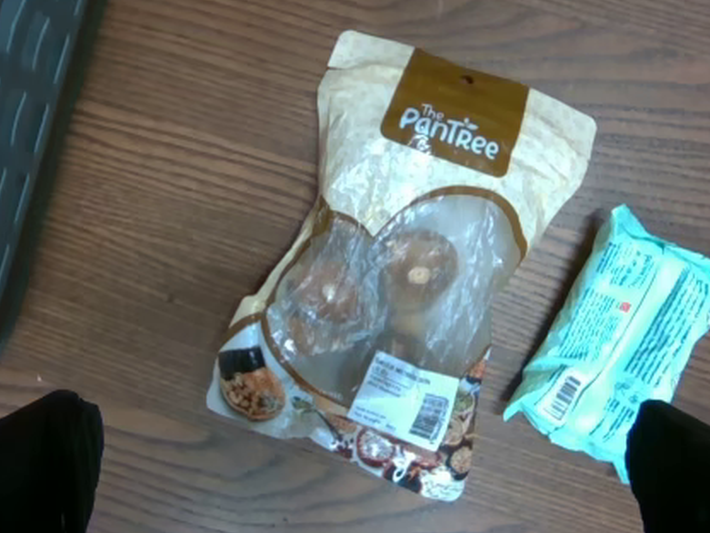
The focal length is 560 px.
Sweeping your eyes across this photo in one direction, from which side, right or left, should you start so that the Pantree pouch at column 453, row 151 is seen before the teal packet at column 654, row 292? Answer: left
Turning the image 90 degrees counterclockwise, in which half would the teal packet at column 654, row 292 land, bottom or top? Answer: top
